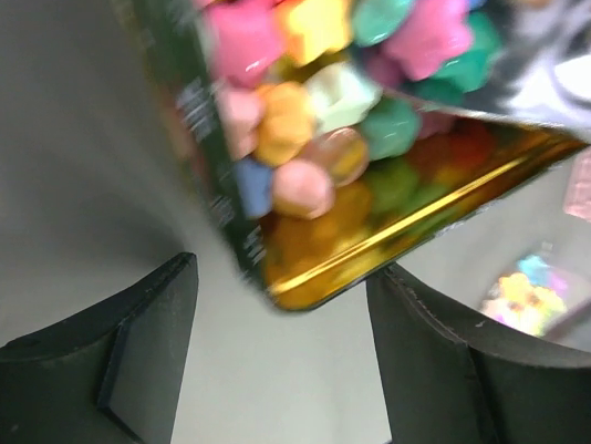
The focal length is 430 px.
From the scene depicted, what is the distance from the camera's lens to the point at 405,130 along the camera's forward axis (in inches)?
5.60

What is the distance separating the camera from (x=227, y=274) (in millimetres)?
163

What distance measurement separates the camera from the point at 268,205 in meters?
0.135

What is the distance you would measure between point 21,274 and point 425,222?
0.396 feet

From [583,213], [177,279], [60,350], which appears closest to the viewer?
[60,350]

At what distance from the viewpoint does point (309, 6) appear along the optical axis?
0.353ft

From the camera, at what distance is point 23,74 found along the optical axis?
9.8cm

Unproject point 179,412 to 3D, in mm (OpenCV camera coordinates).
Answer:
(-50, 82, 186)

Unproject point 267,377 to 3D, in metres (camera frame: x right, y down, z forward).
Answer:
(-0.014, 0.073, 0.207)

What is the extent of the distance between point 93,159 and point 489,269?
9.55 inches

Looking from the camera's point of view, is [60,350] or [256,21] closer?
[60,350]

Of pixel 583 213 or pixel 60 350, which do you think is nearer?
pixel 60 350

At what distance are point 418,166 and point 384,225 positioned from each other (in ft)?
0.090

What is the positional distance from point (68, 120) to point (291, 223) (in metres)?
0.070

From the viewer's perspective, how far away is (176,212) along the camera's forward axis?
139 millimetres

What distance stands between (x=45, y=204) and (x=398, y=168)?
109 millimetres

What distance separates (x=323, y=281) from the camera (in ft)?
0.404

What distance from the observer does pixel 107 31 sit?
103 millimetres

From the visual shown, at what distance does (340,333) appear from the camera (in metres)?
0.222

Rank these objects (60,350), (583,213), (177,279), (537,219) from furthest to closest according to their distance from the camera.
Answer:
(583,213) > (537,219) > (177,279) > (60,350)

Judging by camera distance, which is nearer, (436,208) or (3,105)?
(3,105)

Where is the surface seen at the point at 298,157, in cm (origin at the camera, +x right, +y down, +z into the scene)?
(0.1, -2.0, 13.2)
